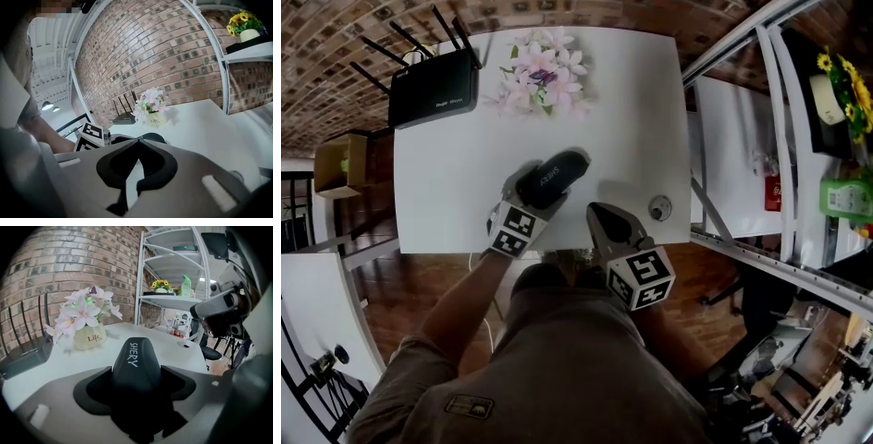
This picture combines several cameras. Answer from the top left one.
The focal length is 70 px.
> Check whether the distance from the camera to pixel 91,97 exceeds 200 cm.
No
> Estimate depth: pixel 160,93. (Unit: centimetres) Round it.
About 29 cm
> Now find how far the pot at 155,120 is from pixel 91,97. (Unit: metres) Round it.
About 1.47 m
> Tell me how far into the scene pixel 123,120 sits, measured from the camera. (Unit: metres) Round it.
About 0.51 m
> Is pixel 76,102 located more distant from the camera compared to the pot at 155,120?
Yes
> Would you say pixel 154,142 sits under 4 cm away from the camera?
No
